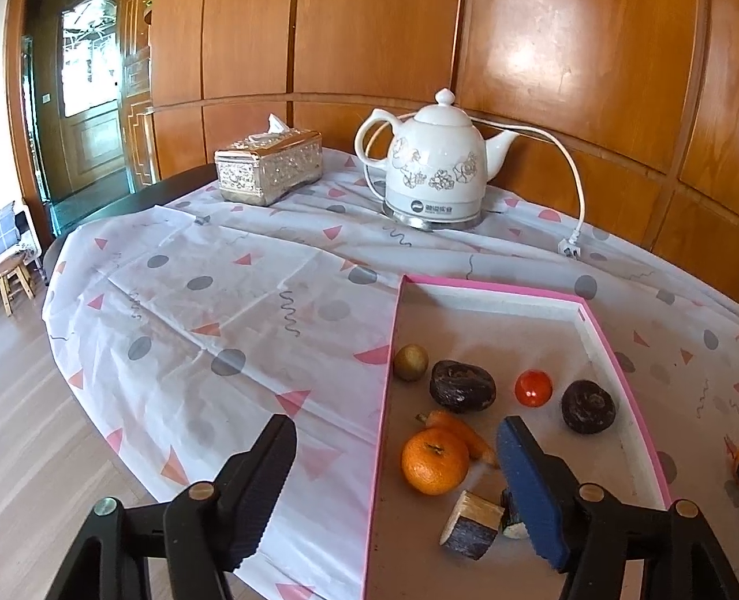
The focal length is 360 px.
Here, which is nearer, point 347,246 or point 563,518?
point 563,518

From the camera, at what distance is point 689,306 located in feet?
1.091

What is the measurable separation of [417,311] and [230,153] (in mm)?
421

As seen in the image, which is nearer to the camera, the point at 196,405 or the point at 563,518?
the point at 563,518

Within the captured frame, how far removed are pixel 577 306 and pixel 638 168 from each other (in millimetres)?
316

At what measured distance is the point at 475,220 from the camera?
0.503m

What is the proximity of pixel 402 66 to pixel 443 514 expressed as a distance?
0.659m

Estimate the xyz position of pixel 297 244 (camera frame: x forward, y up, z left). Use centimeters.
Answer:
(41.5, 6.6, 8.7)

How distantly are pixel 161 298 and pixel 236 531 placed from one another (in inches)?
13.62

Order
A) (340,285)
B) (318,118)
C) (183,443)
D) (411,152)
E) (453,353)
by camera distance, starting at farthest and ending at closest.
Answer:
(318,118) > (411,152) > (340,285) > (453,353) > (183,443)

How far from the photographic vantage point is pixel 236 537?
0.061 metres

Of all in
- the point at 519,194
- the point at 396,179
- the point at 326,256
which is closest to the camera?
the point at 326,256

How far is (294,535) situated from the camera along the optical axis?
167mm

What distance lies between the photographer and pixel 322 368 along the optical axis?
0.883 ft

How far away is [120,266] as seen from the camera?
39.6 centimetres

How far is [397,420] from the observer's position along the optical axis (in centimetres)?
22.9

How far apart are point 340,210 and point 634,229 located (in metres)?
0.476

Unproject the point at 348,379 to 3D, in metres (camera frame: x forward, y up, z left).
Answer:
(0.261, -0.060, 0.016)

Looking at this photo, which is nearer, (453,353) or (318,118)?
(453,353)

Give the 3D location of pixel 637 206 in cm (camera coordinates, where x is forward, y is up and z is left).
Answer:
(43.3, 16.0, -42.0)

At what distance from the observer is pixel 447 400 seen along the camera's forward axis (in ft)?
0.709

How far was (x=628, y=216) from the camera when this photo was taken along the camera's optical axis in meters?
0.450

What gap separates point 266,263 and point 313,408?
0.216 meters
